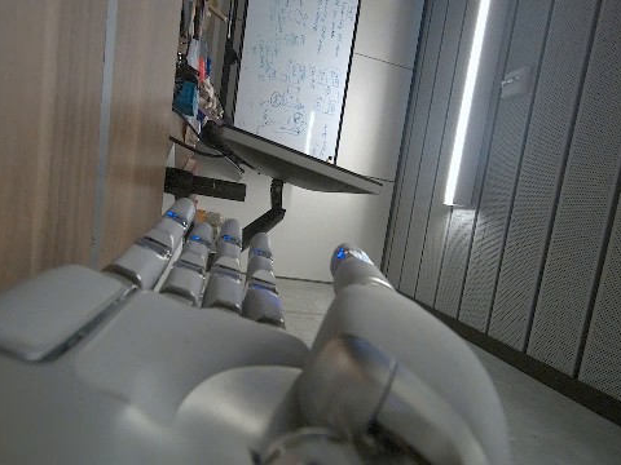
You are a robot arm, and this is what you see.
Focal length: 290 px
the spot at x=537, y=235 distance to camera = 1.5 meters
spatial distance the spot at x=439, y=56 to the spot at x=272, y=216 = 2.1 meters
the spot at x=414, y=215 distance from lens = 2.3 meters
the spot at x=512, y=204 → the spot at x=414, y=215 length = 0.7 meters
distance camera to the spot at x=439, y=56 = 2.3 meters
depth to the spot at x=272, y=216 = 0.9 meters
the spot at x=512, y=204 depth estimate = 1.6 meters
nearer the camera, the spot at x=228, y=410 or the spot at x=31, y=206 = the spot at x=228, y=410
